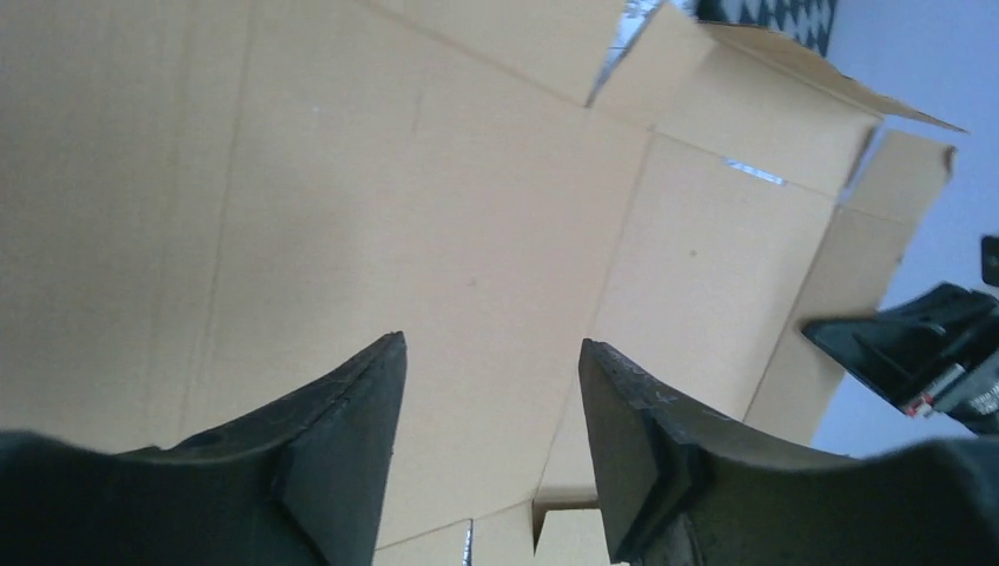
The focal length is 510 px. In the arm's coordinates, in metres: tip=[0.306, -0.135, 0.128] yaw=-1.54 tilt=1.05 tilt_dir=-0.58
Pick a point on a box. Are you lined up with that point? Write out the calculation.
Box: pixel (313, 173)
Going straight down, the gripper lands at: (324, 315)
Error right in the picture ≈ -0.009 m
Error up in the picture ≈ 0.060 m
Picture right, in the arm's axes = (cos(yaw), sin(yaw)) = (cos(-1.54), sin(-1.54)) = (0.031, -1.000)
Picture up, in the arm's axes = (-sin(yaw), cos(yaw)) = (1.000, 0.031)
Move = error right × picture right + error up × picture up = -0.009 × (0.031, -1.000) + 0.060 × (1.000, 0.031) = (0.060, 0.011) m
Target = tip + move = (0.306, -0.135) + (0.060, 0.011) = (0.366, -0.124) m
Length of the move = √(0.060² + 0.011²) = 0.061 m
Lined up (within 0.02 m)? 0.061 ≥ 0.02, so no
